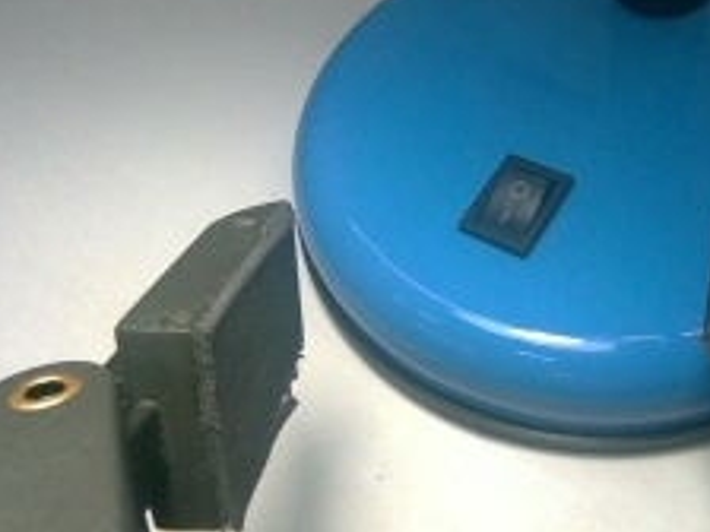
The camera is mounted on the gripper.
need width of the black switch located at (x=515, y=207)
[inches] 0.6 in
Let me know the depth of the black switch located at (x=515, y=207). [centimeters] 13.6 cm
